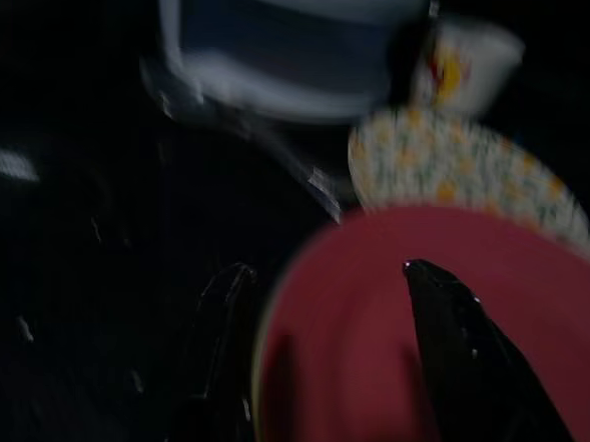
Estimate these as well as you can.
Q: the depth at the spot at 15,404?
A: 15.0 centimetres from the camera.
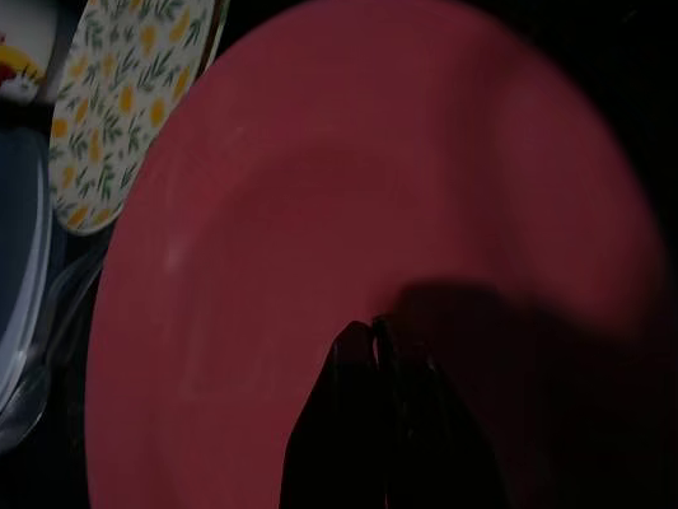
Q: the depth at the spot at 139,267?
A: 22.1 centimetres from the camera.
